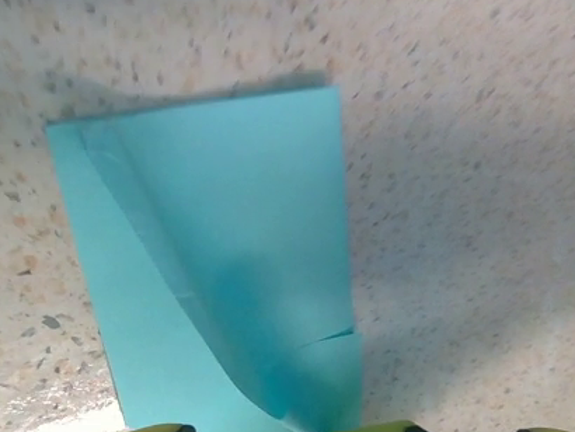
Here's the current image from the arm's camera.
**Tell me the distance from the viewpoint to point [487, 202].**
0.263m

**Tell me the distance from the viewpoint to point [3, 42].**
0.142m

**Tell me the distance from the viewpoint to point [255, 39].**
0.179m

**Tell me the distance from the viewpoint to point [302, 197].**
0.199m

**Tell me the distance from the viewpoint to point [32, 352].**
0.157m

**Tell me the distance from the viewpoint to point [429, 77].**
0.225m

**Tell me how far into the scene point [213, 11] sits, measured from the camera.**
0.170m

